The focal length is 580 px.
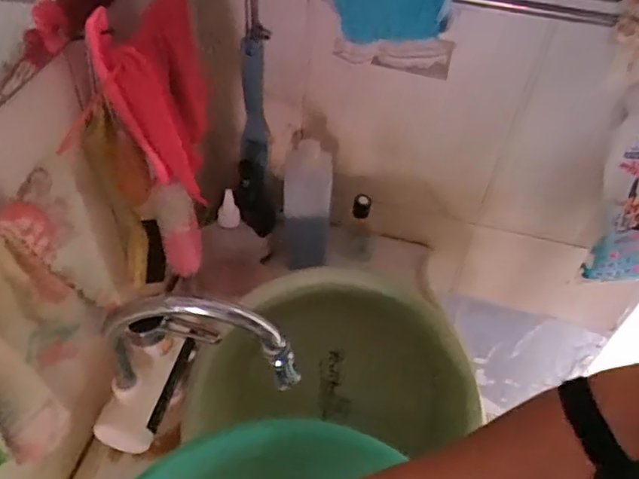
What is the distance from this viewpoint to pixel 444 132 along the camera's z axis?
698 millimetres

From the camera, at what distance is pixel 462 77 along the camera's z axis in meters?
0.615

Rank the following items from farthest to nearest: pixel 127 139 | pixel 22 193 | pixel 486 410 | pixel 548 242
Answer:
pixel 486 410 > pixel 548 242 > pixel 127 139 > pixel 22 193

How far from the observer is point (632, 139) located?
58.6 centimetres

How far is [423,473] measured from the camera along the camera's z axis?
17.43 inches

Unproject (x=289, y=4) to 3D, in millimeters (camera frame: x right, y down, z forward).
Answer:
(-32, -249, 611)

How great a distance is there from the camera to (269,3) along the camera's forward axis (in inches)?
24.35

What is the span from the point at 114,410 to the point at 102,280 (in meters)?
0.178

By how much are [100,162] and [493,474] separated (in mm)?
412

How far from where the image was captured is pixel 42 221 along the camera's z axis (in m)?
0.370

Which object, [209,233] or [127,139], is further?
[209,233]

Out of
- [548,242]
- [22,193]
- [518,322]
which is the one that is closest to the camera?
[22,193]

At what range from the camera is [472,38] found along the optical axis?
1.840 feet

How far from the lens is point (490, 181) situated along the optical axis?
749 millimetres

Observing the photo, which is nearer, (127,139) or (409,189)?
(127,139)

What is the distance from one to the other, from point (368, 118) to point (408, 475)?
0.417 metres

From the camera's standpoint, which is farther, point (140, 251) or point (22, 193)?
point (140, 251)

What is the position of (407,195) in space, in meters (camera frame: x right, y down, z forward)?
(0.121, -0.061, 0.795)

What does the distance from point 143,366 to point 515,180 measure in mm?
501

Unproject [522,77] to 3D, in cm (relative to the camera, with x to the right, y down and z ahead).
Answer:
(21.4, -17.1, 60.7)

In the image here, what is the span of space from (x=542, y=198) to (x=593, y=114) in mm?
138

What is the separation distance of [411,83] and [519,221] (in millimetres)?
269

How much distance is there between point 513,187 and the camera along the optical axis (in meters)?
0.751
